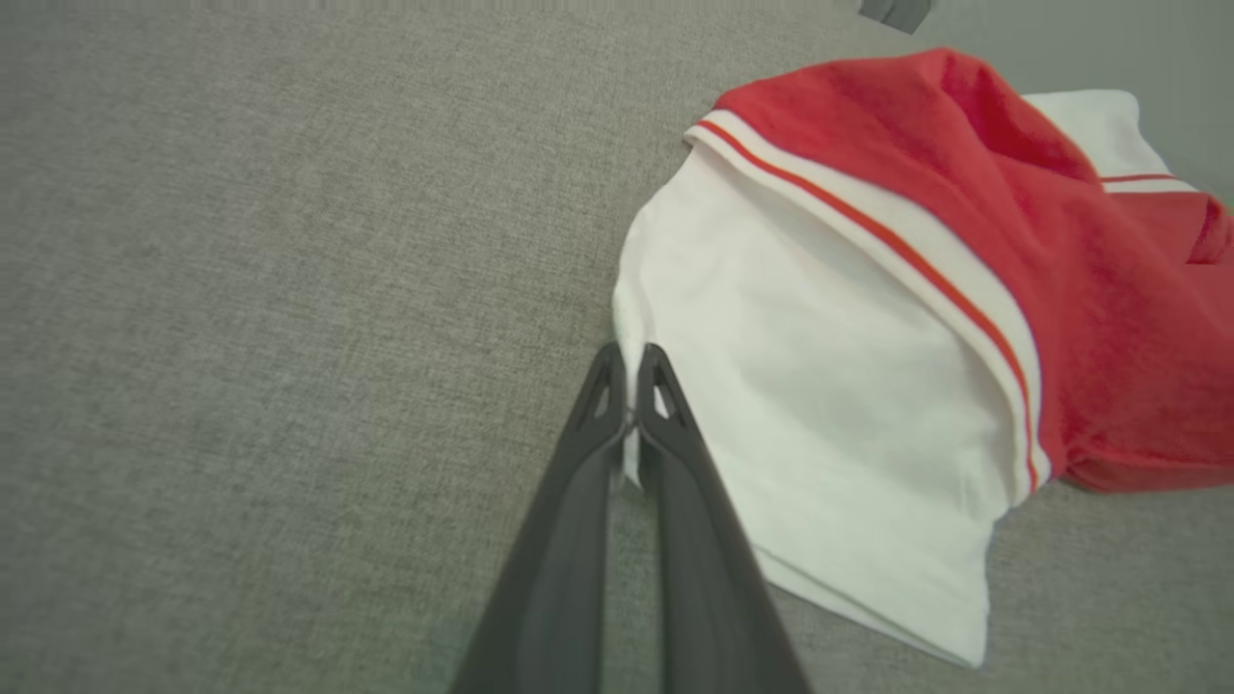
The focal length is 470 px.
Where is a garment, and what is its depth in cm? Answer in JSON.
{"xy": [927, 276], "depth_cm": 12.2}
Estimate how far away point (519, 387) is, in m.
0.118
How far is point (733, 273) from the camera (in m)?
0.139
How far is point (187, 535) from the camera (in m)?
0.092
